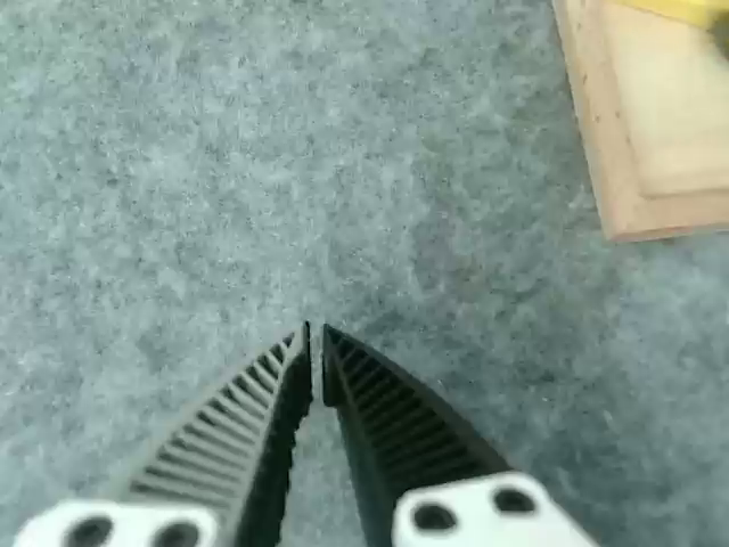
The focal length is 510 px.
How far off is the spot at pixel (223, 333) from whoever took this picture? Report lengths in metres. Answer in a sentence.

It's roughly 0.154 m from the lens.

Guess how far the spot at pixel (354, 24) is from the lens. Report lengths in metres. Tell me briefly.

0.178 m from the camera.

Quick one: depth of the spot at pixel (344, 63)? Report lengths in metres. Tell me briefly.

0.174 m or so.

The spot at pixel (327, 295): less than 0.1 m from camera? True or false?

false

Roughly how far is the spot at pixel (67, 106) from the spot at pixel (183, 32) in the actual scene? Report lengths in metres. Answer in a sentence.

It comes to 0.048 m.

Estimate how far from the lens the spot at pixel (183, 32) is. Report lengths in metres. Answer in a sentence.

It's 0.183 m away.

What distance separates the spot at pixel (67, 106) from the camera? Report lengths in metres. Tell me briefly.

Roughly 0.179 m from the viewpoint.

